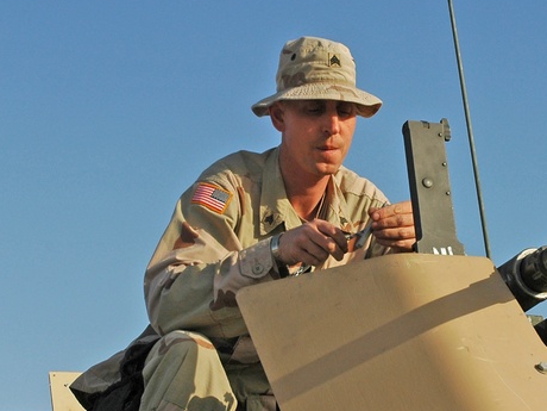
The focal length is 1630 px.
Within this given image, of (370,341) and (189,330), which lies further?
(189,330)

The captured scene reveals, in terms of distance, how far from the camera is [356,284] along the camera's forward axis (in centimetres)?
417

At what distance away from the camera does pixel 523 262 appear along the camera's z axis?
13.9ft

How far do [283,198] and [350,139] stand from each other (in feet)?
1.16

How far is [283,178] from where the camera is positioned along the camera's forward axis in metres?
5.77

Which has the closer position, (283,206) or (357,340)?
(357,340)

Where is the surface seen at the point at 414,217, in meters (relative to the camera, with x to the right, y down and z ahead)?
(0.38, 0.03, 4.35)

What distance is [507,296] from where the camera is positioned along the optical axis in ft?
13.9

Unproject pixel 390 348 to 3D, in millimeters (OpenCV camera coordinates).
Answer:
(289, 352, 4010)

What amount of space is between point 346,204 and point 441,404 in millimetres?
2077

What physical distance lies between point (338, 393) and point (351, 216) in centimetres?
196

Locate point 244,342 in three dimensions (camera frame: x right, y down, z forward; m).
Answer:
(-0.09, 0.44, 5.19)

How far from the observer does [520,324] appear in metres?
4.16

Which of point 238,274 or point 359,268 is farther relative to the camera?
point 238,274

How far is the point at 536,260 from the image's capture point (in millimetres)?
4199

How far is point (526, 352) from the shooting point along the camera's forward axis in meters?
4.09

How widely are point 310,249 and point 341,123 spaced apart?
1.02m

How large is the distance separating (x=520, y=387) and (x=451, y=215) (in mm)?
614

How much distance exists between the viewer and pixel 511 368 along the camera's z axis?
401cm

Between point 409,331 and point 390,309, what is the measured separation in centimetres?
9

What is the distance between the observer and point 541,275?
4190 mm
